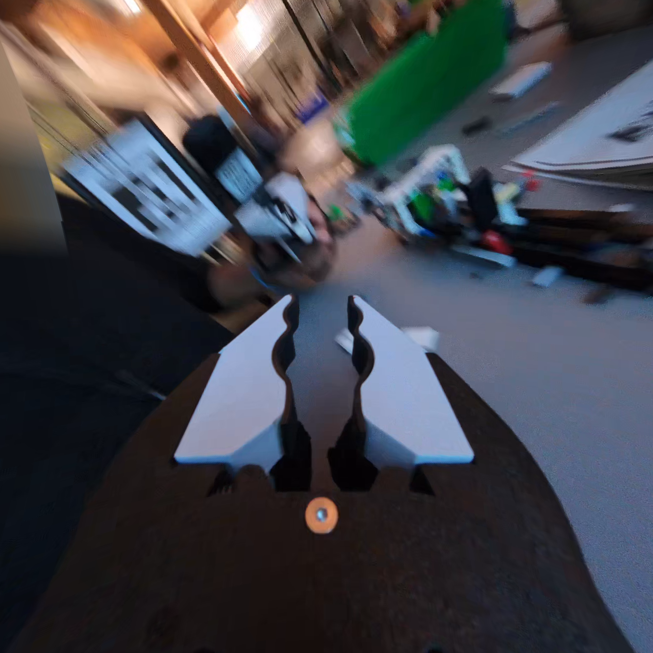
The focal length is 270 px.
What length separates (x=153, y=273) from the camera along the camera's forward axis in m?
0.378

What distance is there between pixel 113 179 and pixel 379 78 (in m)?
0.631

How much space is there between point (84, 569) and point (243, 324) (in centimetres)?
40.3

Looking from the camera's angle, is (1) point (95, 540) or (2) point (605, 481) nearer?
(1) point (95, 540)

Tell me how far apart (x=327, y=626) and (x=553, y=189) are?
304mm

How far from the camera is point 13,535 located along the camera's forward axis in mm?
161

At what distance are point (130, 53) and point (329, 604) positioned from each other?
22.133 feet

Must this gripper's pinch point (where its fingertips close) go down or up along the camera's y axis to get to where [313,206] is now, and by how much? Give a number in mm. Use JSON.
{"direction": "up", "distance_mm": 94}

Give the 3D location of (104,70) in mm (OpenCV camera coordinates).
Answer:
(-2916, -3358, 3599)

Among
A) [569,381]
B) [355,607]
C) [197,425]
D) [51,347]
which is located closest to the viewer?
[355,607]

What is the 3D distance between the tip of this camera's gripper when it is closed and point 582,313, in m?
0.145

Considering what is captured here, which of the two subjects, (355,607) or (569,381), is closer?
(355,607)

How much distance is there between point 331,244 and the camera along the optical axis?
0.331m

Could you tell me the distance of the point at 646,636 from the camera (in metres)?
0.086

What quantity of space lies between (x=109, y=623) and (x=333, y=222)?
1.673 ft

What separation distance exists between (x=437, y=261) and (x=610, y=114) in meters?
0.183

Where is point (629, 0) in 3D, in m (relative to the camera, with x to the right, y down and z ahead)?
(0.314, -0.339, 0.285)

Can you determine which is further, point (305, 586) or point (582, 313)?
point (582, 313)

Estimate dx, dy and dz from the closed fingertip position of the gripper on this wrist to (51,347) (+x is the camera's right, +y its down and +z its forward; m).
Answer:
(-0.218, 0.032, 0.066)

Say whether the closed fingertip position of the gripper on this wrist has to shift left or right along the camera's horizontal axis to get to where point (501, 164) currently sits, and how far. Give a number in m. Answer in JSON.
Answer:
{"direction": "right", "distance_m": 0.186}

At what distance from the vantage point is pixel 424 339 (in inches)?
8.05

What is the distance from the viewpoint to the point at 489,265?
0.703 feet

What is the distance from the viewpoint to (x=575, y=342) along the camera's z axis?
0.482 feet

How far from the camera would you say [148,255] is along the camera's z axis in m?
0.391

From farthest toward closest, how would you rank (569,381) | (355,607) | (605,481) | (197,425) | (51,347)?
(51,347) > (569,381) > (605,481) > (197,425) > (355,607)

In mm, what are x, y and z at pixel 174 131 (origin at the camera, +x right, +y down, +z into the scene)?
(-2468, -3169, 4443)

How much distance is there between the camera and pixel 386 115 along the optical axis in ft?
1.578
